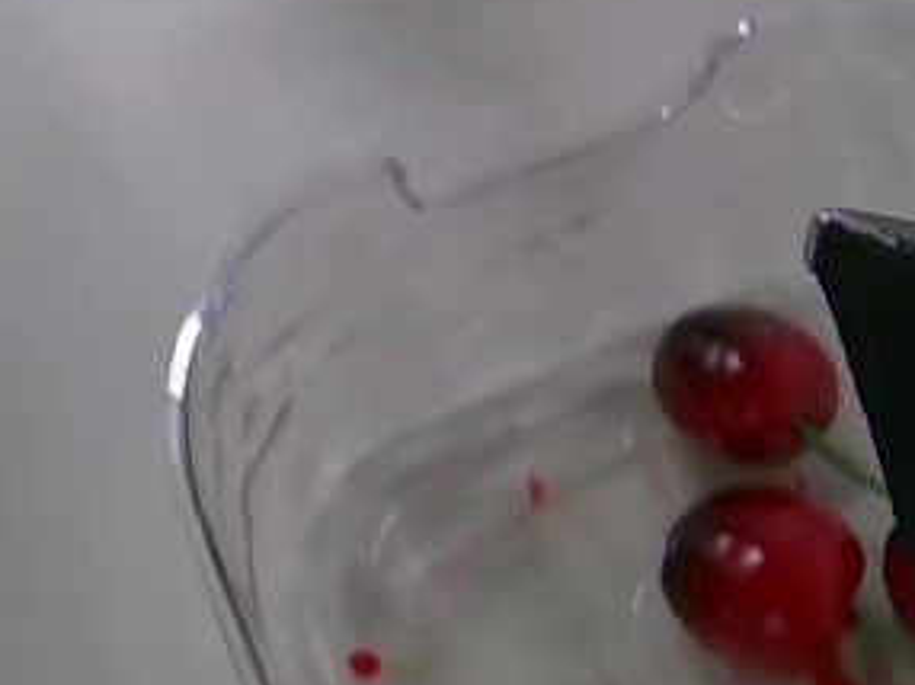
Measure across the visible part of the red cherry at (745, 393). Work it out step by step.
Real size: about 2.6 cm
Edges: (745, 308), (745, 462)
Apparent size = 462 - 308 = 154 px
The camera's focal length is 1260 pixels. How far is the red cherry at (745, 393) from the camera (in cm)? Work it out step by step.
Distance from the camera = focal length * real size / apparent size = 1260 * 2.6 / 154 = 21.3 cm
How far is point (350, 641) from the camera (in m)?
0.217
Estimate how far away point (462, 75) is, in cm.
28.2
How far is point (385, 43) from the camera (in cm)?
28.9
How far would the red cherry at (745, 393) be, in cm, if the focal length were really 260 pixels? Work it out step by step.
Distance from the camera = focal length * real size / apparent size = 260 * 2.6 / 154 = 4.4 cm
